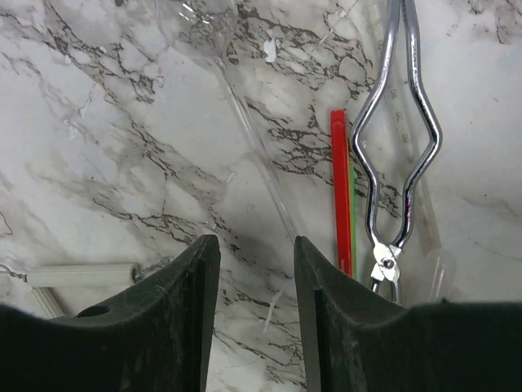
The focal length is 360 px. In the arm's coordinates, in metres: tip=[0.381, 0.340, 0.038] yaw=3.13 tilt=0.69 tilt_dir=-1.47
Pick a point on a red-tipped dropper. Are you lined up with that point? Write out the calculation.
Red-tipped dropper: pixel (440, 274)
Where the gripper would land if lowered straight down: (261, 230)
Offset right in the picture ≈ 0.082 m
Offset up in the picture ≈ -0.018 m
Picture right, in the arm's axes = (cos(yaw), sin(yaw)) = (cos(3.13), sin(3.13)) = (-1.000, 0.012)
Picture up, in the arm's axes = (-sin(yaw), cos(yaw)) = (-0.012, -1.000)
Move = offset right · picture right + offset up · picture up = 0.082 · (-1.000, 0.012) + (-0.018) · (-0.012, -1.000) = (-0.082, 0.019) m
Target = tip + move = (0.381, 0.340) + (-0.082, 0.019) = (0.299, 0.359) m
Length of the move = √((-0.082)² + 0.019²) = 0.084 m
Lined up (within 0.02 m)? 0.084 ≥ 0.02, so no
